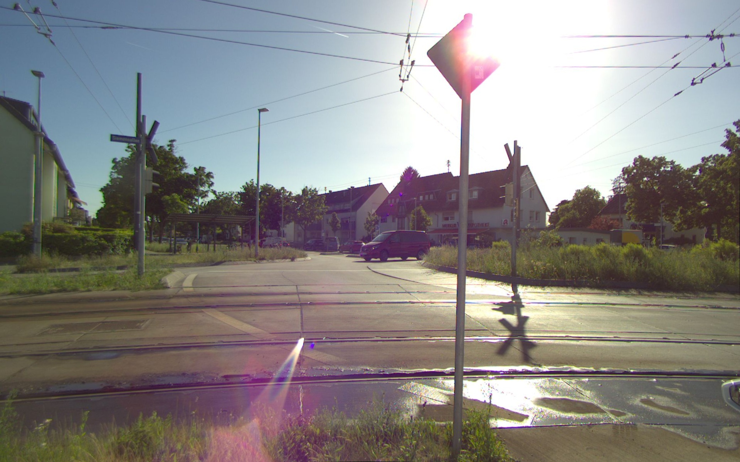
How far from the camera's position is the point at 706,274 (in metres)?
11.7

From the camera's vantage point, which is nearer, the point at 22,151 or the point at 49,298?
the point at 49,298

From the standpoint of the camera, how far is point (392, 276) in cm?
1262

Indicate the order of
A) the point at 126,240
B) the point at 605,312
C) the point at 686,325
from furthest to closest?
1. the point at 126,240
2. the point at 605,312
3. the point at 686,325

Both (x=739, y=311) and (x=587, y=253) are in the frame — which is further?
(x=587, y=253)

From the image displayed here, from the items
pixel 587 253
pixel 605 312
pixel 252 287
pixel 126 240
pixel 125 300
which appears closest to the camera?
pixel 605 312

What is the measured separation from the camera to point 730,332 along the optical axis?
6252 mm

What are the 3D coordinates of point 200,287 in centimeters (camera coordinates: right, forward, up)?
(-444, 978, -133)

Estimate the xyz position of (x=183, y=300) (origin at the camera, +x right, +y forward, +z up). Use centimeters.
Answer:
(-393, 786, -134)

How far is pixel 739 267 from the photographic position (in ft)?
17.4

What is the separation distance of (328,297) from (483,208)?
41773 mm

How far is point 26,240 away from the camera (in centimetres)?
1794

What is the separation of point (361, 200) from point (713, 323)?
6582 cm

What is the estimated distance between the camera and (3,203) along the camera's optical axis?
2158 cm

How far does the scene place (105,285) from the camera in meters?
9.71

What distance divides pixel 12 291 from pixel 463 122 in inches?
431

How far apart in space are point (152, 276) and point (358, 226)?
6091 cm

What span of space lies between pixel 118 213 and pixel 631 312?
210 ft

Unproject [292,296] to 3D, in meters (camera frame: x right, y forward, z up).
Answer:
(-1.80, 8.53, -1.35)

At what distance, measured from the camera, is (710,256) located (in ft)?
40.6

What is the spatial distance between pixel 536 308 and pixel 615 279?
5824 millimetres

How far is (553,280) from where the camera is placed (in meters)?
11.7

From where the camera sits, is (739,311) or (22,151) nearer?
(739,311)
